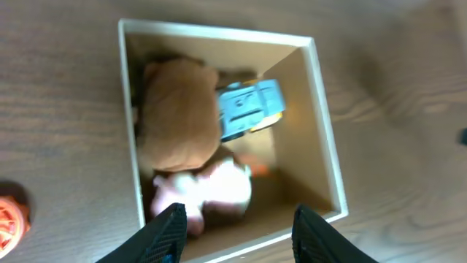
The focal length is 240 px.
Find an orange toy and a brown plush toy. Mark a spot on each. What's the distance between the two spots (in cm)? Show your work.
Orange toy: pixel (15, 226), depth ≈ 19.0 cm
Brown plush toy: pixel (179, 139), depth ≈ 19.6 cm
Gap in the image plane ≈ 14.9 cm
Depth gap = 19.6 − 19.0 = 0.6 cm
Total distance = √(gap in the image plane² + depth gap²) = √(14.9² + 0.6²) = 14.9 cm
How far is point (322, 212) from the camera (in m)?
0.239
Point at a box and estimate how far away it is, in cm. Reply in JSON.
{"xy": [294, 146], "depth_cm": 28.3}
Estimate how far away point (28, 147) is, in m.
0.219
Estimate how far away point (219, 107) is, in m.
0.225
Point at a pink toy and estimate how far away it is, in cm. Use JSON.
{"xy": [217, 191], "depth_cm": 23.8}
